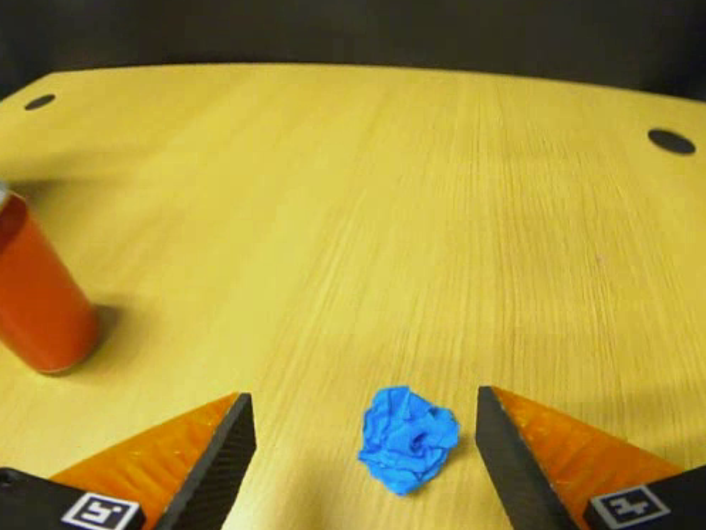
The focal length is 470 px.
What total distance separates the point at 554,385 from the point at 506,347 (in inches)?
1.55

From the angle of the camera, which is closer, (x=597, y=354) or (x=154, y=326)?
(x=597, y=354)

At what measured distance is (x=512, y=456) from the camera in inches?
4.40

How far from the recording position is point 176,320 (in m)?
0.27

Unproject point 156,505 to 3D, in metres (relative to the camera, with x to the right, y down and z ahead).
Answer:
(-0.046, 0.066, 0.084)

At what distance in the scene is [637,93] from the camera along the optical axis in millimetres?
496

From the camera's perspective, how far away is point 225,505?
111mm

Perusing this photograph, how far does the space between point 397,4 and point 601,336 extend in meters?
0.51

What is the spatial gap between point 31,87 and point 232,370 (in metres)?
0.82

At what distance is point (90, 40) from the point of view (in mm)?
617

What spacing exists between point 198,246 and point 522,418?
0.27 meters

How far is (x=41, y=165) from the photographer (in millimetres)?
426

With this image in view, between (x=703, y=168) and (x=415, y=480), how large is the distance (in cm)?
44.6

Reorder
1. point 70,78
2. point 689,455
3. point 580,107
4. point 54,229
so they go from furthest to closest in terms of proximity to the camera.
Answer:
point 70,78, point 580,107, point 54,229, point 689,455

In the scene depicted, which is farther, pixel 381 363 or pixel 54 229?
pixel 54 229

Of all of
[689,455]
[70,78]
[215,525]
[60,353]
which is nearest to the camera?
[215,525]

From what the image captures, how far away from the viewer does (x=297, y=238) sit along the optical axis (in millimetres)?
327

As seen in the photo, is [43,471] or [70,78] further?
[70,78]

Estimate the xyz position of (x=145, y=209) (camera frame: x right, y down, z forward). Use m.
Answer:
(-0.178, -0.049, 0.359)

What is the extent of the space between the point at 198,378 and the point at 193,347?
0.97 inches

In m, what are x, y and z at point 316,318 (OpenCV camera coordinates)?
(-0.022, 0.037, 0.273)

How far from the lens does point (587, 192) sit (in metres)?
0.35

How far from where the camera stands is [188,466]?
105 mm
